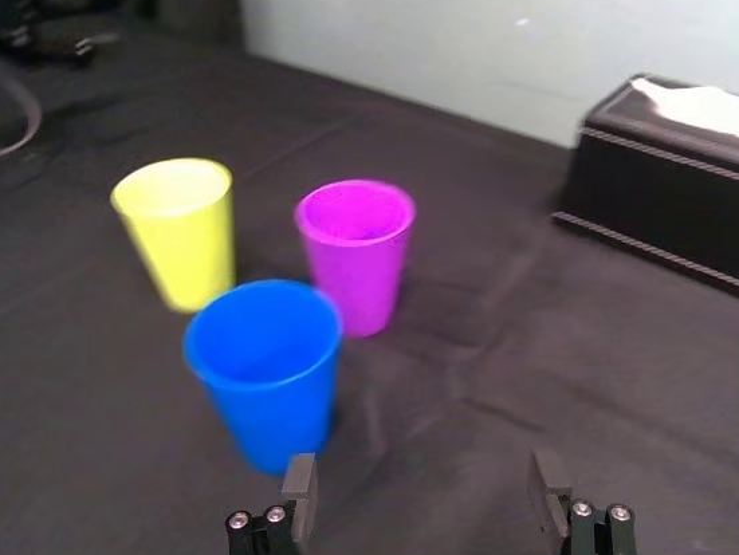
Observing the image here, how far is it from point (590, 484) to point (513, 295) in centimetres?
14.6

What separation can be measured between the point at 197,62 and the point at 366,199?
0.520 meters

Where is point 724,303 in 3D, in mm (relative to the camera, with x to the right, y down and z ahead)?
(256, 19, 368)

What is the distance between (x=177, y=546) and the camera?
0.774 feet

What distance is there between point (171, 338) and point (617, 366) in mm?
280

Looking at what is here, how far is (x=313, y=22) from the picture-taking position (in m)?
1.021

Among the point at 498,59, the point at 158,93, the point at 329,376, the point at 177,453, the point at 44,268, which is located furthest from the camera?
the point at 498,59

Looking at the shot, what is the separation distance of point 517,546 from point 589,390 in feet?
0.361

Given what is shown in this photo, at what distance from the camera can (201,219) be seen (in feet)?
1.004

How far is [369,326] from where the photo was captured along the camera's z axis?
1.086 feet

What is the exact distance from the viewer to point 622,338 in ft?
1.112

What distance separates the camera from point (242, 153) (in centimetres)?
52.9

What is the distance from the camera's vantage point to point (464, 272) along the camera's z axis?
39.1 cm

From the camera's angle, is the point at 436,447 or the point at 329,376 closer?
the point at 329,376

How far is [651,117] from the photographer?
0.380m

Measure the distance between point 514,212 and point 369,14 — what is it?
2.093 feet

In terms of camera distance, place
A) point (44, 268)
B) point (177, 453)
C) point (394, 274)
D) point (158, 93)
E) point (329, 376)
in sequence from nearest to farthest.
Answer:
1. point (329, 376)
2. point (177, 453)
3. point (394, 274)
4. point (44, 268)
5. point (158, 93)

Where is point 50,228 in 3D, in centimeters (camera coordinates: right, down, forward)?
(-25.2, -3.8, 42.6)

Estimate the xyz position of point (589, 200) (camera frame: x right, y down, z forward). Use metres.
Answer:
(0.173, -0.061, 0.411)

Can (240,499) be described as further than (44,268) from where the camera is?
No

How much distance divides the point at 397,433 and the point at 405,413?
0.046 ft

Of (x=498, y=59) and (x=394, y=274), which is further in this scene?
(x=498, y=59)

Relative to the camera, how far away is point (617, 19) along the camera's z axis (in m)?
0.694
